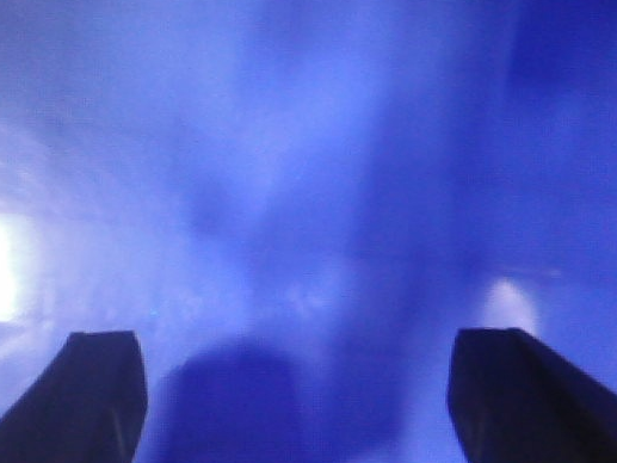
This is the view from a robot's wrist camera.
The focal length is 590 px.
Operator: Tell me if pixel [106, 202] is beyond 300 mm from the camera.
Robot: No.
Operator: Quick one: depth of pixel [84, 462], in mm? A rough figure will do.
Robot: About 77 mm.
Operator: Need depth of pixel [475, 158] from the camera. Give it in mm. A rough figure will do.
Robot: About 188 mm.
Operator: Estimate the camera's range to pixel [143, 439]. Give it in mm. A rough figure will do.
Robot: About 186 mm.
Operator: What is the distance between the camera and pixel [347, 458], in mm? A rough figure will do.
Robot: About 200 mm.
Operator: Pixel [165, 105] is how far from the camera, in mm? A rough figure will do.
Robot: About 169 mm.
